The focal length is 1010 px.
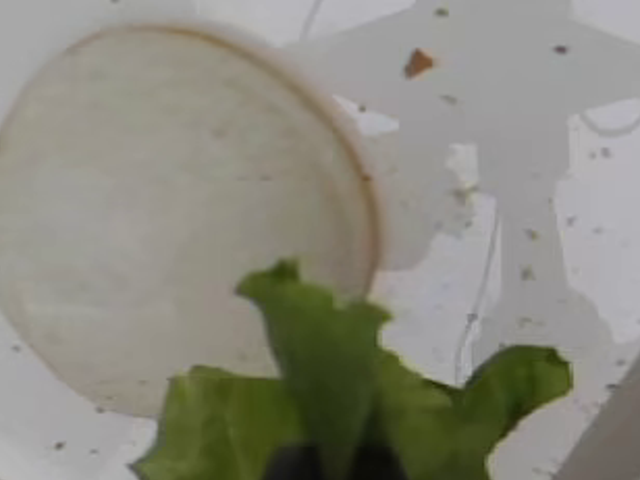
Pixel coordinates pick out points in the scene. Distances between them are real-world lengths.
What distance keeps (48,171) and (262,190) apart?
0.051 metres

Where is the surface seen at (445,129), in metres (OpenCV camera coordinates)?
(0.029, -0.025, 0.233)

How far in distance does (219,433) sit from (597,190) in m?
0.135

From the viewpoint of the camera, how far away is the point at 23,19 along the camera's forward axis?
241 millimetres

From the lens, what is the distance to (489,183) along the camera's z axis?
23.5cm

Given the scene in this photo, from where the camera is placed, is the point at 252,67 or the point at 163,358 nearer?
the point at 252,67

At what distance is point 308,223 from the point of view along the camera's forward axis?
9.12 inches

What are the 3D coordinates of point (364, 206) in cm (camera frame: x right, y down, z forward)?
(1.0, -0.8, 23.1)

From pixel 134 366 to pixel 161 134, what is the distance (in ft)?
0.197

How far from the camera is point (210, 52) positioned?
0.224 meters

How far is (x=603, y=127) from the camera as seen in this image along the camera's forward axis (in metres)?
0.227

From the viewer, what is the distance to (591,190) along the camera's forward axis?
0.762 feet

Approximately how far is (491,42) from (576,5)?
20 millimetres

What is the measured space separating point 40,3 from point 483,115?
0.347ft

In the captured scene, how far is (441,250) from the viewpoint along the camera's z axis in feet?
0.795

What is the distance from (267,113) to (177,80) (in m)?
0.021

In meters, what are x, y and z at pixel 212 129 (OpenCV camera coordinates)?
(-0.024, -0.025, 0.228)

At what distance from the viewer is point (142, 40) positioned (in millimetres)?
226

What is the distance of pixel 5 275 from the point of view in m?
0.247

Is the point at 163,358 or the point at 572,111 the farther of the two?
the point at 163,358
